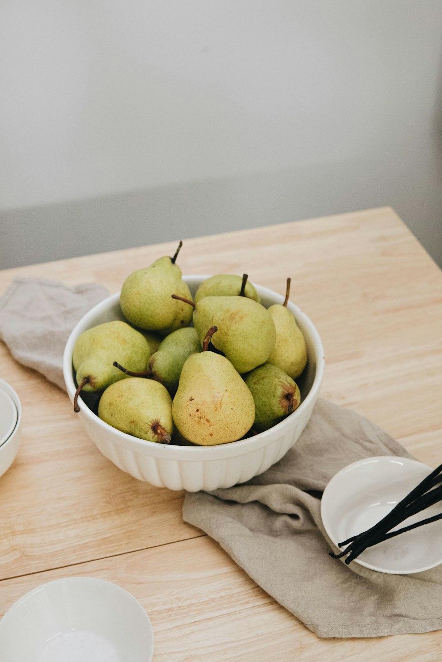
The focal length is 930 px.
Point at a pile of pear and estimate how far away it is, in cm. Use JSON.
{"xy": [192, 359], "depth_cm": 86.1}
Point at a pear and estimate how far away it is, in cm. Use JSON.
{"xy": [211, 399], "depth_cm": 82.2}
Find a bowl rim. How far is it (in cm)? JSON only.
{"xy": [198, 451], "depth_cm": 83.7}
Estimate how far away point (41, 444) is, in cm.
99.9
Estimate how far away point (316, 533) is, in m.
0.90
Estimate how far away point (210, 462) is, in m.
0.85
